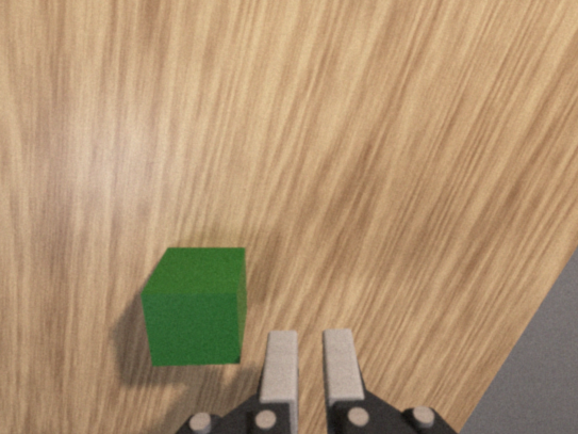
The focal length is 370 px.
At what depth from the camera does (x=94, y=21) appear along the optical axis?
0.374ft

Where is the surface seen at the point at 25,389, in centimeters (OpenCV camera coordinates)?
(-11.8, 7.7, 17.6)

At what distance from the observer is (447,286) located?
157mm

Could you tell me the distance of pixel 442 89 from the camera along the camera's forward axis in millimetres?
123

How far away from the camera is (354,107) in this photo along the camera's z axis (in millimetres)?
125

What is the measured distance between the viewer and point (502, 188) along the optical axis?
0.139 metres

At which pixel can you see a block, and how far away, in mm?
[196, 306], 122 mm

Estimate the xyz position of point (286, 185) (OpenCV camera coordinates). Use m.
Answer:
(0.000, -0.012, 0.137)

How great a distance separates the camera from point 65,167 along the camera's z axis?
13.3 centimetres

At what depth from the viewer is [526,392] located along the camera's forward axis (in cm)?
18.6

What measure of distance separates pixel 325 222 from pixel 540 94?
0.090 m

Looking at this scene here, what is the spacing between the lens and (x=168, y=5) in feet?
0.369
